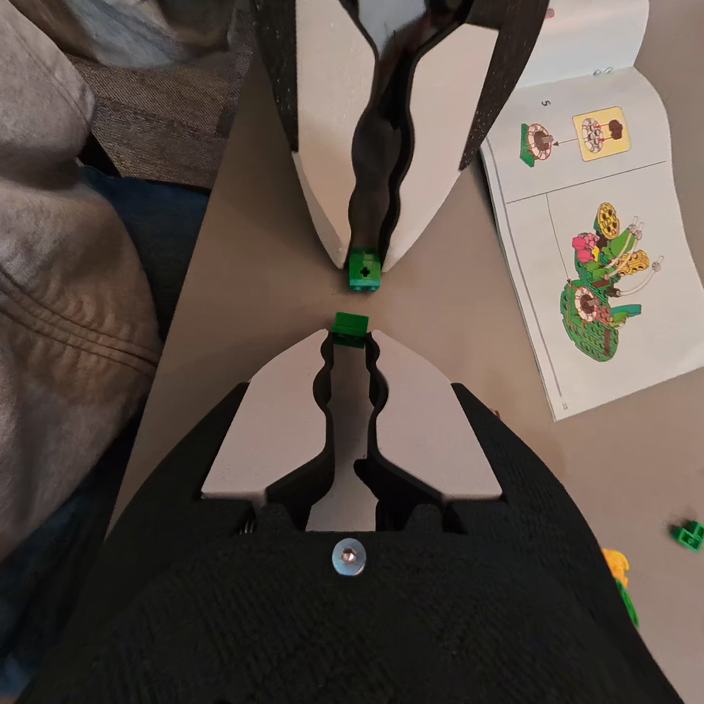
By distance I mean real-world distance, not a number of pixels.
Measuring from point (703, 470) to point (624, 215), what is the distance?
0.542ft

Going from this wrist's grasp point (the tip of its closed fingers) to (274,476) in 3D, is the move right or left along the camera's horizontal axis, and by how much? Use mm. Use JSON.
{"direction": "left", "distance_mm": 17}

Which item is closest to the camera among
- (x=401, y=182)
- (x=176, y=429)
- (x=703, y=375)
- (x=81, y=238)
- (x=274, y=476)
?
(x=274, y=476)

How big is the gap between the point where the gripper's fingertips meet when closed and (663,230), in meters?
0.213

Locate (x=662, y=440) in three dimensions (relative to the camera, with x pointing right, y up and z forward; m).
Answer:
(0.189, -0.054, 0.180)

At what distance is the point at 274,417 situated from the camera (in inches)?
3.22

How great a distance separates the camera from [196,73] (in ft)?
2.724

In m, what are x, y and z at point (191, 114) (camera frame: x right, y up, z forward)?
(-0.447, 0.663, 0.824)

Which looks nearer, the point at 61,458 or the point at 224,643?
the point at 224,643

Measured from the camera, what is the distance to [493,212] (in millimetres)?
173

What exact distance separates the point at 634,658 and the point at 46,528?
342 mm

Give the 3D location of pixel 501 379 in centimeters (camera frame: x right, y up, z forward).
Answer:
(8.5, -1.6, 16.8)

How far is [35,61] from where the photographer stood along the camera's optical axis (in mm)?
125

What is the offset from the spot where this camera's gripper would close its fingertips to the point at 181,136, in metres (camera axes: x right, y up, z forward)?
(-0.471, 0.589, 0.674)

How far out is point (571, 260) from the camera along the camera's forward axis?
0.177 metres

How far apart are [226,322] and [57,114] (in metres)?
0.120

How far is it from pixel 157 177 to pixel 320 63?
0.959m

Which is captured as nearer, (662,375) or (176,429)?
(176,429)

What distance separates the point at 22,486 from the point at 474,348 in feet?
0.800

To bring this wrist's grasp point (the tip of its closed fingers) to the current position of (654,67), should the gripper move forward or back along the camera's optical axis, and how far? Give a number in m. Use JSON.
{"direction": "forward", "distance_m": 0.047}

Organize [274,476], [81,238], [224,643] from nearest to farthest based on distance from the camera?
1. [224,643]
2. [274,476]
3. [81,238]

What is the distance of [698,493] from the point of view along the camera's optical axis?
0.594 feet

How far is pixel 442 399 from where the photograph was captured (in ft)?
0.289

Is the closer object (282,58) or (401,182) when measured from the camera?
(282,58)

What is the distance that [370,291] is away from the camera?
0.160 m

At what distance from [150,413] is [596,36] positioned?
0.326 m

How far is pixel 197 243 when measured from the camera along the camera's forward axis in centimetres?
15.0
